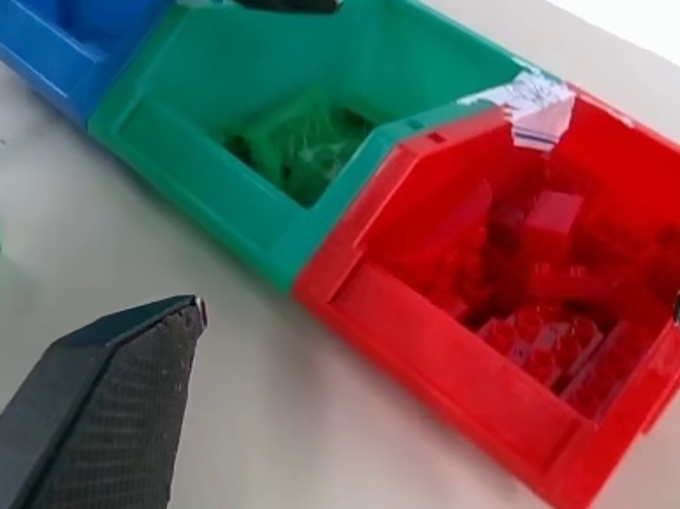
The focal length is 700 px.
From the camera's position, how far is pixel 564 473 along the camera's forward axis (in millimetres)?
197

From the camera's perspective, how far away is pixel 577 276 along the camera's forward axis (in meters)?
0.257

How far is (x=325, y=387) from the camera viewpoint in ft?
0.803

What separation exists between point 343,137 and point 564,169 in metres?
0.112

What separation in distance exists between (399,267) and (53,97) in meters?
0.168

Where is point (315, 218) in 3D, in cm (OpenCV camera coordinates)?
(-0.8, -1.3, 24.6)

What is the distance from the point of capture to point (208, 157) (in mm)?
268

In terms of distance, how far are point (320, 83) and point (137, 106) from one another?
0.372ft

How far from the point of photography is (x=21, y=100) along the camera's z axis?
345 millimetres

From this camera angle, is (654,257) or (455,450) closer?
(455,450)

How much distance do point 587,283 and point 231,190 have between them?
0.453 feet

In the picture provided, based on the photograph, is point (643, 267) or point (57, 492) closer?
point (57, 492)

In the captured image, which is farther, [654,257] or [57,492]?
[654,257]

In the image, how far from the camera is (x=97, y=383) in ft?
0.235

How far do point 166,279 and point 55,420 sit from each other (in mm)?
208

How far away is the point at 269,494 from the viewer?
208 millimetres

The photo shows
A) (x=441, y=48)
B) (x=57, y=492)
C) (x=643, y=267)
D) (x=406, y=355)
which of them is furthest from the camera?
(x=441, y=48)

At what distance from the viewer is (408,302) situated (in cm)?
23.1

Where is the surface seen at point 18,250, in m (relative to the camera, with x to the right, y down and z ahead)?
(-0.119, -0.002, 0.271)

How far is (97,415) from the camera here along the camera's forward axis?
0.070 meters

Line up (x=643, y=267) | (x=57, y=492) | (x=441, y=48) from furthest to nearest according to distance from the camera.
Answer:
(x=441, y=48)
(x=643, y=267)
(x=57, y=492)

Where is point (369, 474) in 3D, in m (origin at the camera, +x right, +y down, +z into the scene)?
(0.010, 0.070, 0.218)

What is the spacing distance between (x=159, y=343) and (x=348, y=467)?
147mm
